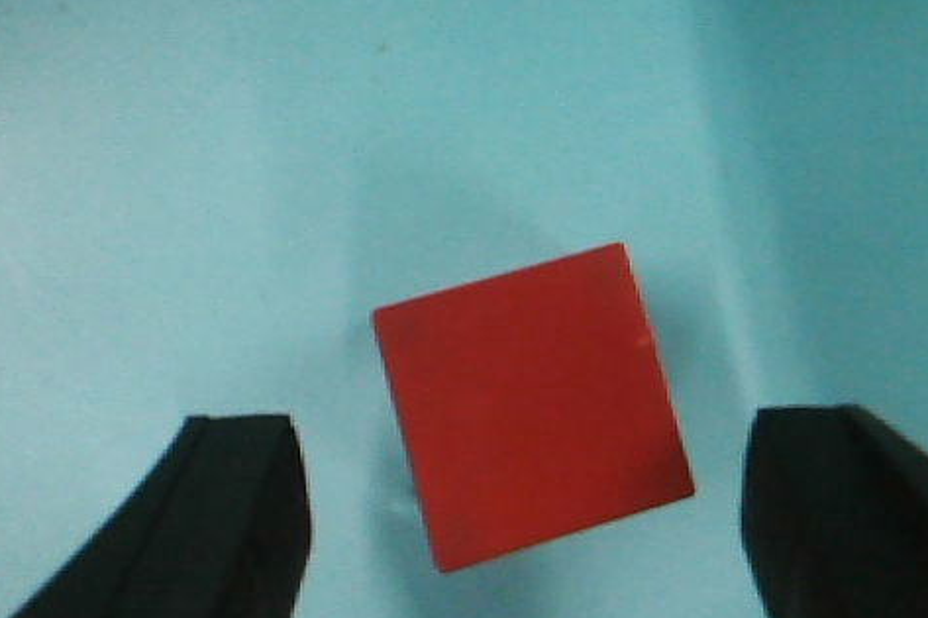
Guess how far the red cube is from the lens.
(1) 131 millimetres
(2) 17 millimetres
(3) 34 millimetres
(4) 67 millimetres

(1) 131 millimetres

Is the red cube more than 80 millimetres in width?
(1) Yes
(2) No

(2) No

